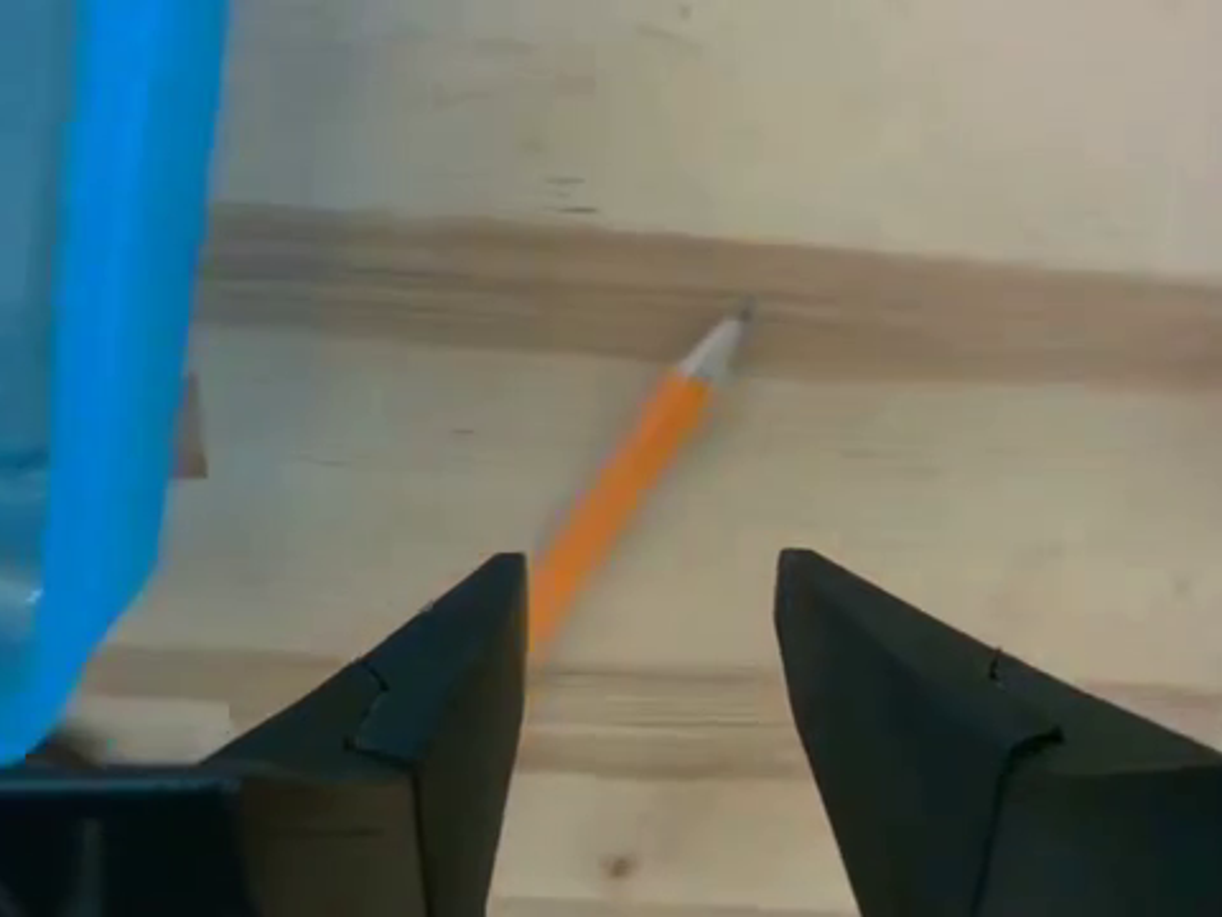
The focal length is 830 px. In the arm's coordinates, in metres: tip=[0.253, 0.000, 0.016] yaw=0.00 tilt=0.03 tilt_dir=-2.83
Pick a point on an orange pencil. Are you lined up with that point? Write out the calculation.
Orange pencil: at (630, 477)
Where the gripper would land: (661, 508)
Gap right in the image: about -0.006 m
Gap up in the image: about 0.006 m
Image right, in the arm's axes = (cos(yaw), sin(yaw)) = (cos(0.00), sin(0.00)) = (1.000, 0.000)
Image up, in the arm's axes = (-sin(yaw), cos(yaw)) = (0.000, 1.000)
Move = gap right * image right + gap up * image up = -0.006 * (1.000, 0.000) + 0.006 * (0.000, 1.000) = (-0.006, 0.006) m
Goal = tip + move = (0.253, 0.000) + (-0.006, 0.006) = (0.247, 0.006) m
Distance to move = sqrt((-0.006)^2 + 0.006^2) = 0.008 m
Lined up (within 0.02 m)? 0.008 < 0.02, so yes
